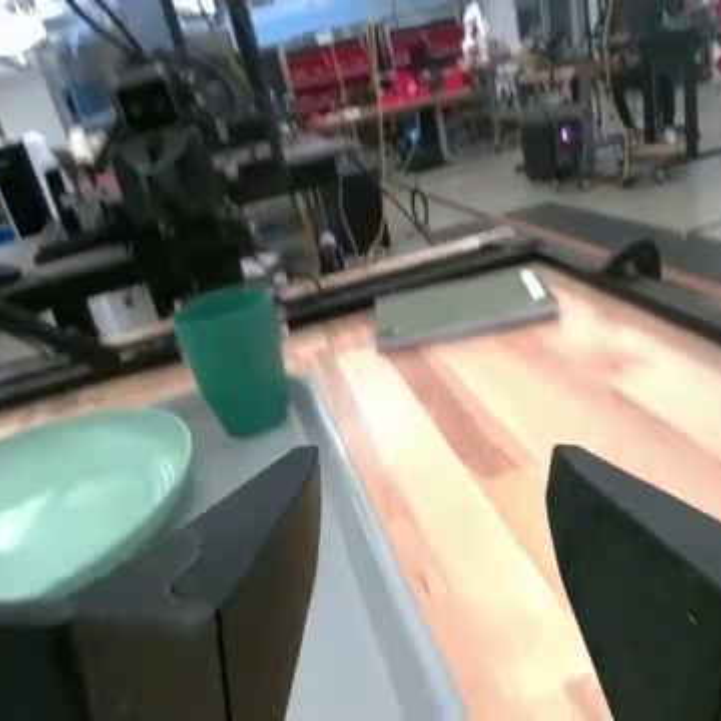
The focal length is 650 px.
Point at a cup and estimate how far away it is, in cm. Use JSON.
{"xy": [227, 321], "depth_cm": 48.0}
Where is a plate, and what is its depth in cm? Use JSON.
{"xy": [17, 523], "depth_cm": 47.1}
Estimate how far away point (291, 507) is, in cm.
8.2
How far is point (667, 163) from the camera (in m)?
4.522
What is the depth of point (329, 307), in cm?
75.4
